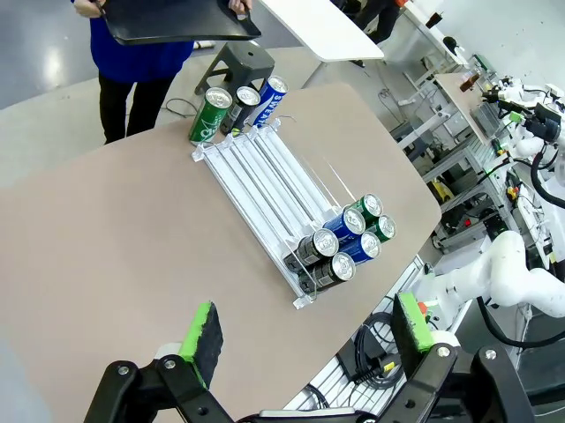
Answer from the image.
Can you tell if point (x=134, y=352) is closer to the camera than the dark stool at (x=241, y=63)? yes
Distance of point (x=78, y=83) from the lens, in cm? 149
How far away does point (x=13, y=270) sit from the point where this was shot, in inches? 15
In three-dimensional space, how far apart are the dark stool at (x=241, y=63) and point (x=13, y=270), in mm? 1527
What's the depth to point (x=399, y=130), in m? 2.45
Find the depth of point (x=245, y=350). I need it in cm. 53
